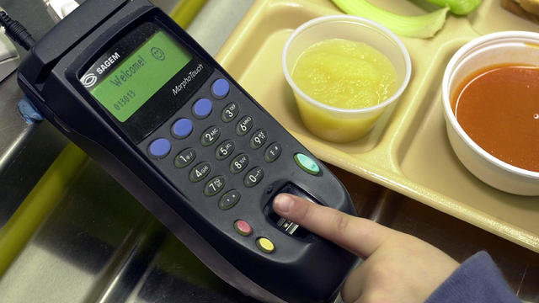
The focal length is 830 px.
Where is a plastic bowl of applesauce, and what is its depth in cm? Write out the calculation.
Pixel: (344, 75)
Endpoints: (319, 135), (366, 19)
Apparent span = √((366 − 319)² + (135 − 19)²) = 125 px
True span ≈ 7.0 cm
Distance = focal length × true span ÷ apparent span = 830 × 7.0 ÷ 125 = 46.5 cm
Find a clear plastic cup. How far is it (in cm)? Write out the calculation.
Pixel: (339, 116)
Endpoints: (333, 141), (354, 17)
Apparent span = √((354 − 333)² + (141 − 17)²) = 126 px
True span ≈ 7.0 cm
Distance = focal length × true span ÷ apparent span = 830 × 7.0 ÷ 126 = 46.1 cm
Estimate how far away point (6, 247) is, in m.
0.407
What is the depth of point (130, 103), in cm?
36.8
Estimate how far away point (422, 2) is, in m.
0.502
